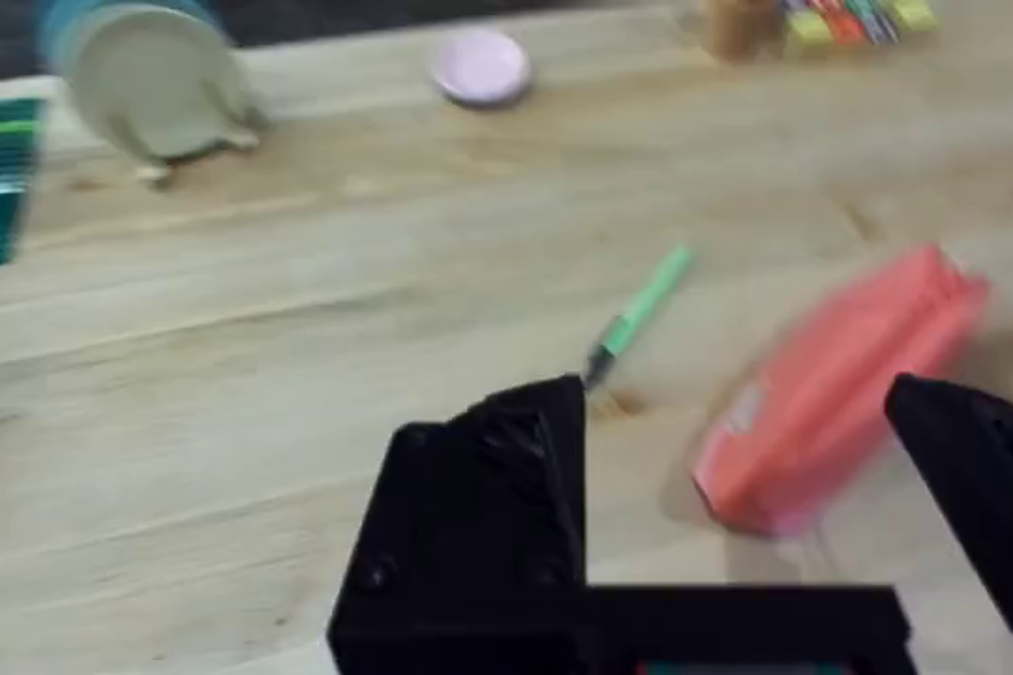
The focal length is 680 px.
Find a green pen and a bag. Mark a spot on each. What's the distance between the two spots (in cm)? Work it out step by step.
Green pen: pixel (640, 312), depth ≈ 49.8 cm
Bag: pixel (833, 383), depth ≈ 40.2 cm
Difference in the image plane ≈ 11.5 cm
Depth difference = 49.8 − 40.2 = 9.6 cm
Straight-line distance = √(difference in the image plane² + depth difference²) = √(11.5² + 9.6²) = 15.0 cm
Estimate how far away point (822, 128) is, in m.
0.595
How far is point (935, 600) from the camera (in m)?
0.429
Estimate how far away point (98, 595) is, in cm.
40.6
